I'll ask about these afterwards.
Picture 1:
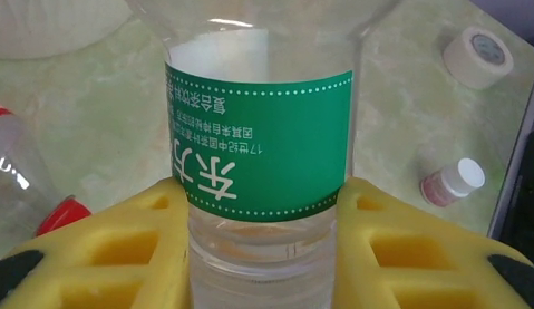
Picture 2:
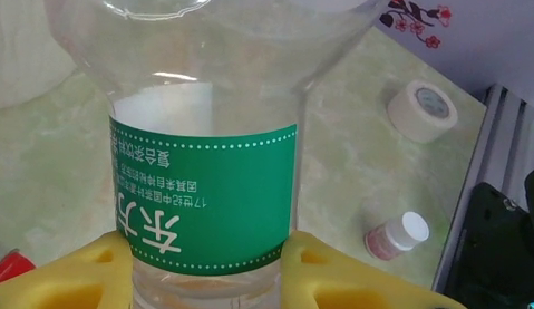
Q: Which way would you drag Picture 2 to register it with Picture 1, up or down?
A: up
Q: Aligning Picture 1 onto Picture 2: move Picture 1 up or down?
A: down
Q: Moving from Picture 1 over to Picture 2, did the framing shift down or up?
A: up
